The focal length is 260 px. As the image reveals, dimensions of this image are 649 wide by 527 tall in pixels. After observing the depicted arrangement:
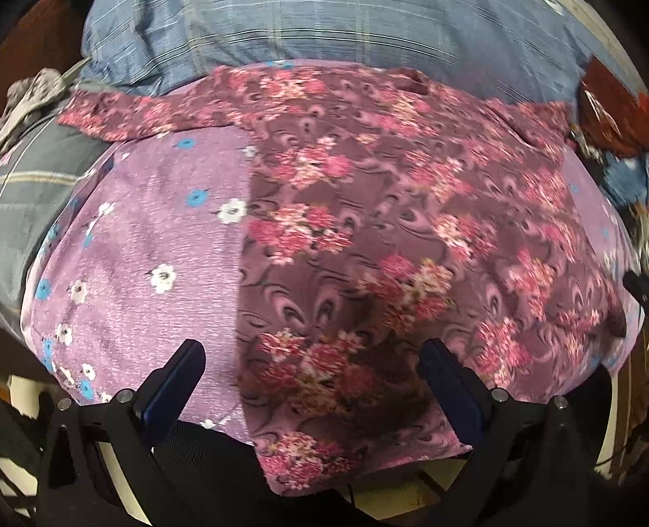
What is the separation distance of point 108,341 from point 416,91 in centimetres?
49.8

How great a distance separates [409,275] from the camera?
0.556ft

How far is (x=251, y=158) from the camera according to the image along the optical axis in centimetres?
22.7

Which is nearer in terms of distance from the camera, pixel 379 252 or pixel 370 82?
pixel 379 252

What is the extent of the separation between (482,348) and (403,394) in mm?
66

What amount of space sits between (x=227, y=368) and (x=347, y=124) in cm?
25.8

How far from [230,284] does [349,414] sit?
0.120 m

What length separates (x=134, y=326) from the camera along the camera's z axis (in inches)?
5.85

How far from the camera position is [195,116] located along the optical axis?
260 mm

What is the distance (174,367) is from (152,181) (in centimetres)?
22.0

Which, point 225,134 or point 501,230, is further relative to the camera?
point 225,134

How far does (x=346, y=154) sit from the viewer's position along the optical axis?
0.222 metres

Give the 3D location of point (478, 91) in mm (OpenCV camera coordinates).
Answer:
(317, -350, 357)

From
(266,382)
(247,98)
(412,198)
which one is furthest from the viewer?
(247,98)

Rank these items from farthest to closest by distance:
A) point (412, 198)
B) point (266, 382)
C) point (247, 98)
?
point (247, 98), point (412, 198), point (266, 382)

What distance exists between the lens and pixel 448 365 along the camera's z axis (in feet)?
0.274

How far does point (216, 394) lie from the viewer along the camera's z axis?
0.466 ft

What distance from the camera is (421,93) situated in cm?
32.1

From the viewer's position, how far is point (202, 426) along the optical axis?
0.138 metres

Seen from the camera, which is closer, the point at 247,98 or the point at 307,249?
the point at 307,249

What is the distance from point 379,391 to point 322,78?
0.365m

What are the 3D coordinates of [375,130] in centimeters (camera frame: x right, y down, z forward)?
(5.6, -14.3, 24.4)

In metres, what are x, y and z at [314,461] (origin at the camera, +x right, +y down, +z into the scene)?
(-0.005, 0.129, 0.129)
